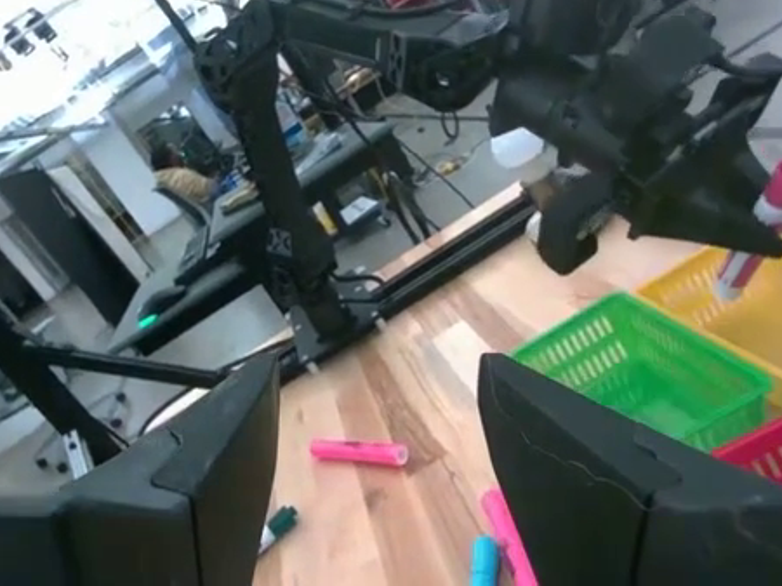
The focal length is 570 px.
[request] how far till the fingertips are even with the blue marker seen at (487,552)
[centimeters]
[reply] 18.1cm
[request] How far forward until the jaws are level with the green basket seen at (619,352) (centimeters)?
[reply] 30.0cm
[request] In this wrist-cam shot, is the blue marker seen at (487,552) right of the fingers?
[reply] yes
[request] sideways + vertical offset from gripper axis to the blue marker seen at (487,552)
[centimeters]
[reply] right by 9.4cm, down by 23.9cm
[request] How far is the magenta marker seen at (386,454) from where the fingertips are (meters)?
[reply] 0.420m
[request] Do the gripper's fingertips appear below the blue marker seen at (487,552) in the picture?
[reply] no
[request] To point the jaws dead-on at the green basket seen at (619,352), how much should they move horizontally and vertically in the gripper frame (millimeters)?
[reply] right by 222mm, down by 157mm
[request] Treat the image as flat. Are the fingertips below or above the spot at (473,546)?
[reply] above
